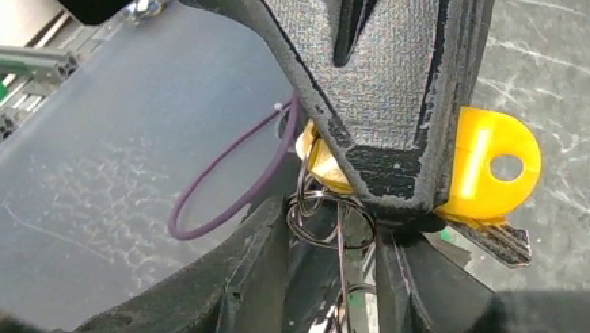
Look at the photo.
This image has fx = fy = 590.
Prompt: what depth is the yellow key at x=484, y=164 at
Response: Approximately 107mm

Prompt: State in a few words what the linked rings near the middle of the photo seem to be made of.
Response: Shiny metal

Prompt: The spot at pixel x=516, y=154 or the spot at pixel x=143, y=282, farther from camera?
Response: The spot at pixel x=143, y=282

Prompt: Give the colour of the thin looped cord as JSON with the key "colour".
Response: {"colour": "purple"}

Prompt: is the spot at pixel x=544, y=305 further away than 59mm from cam
Response: No

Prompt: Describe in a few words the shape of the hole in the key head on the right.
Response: Roughly round

Prompt: Is the spot at pixel x=174, y=64 at a shallower depth than the spot at pixel x=178, y=249?
Response: No

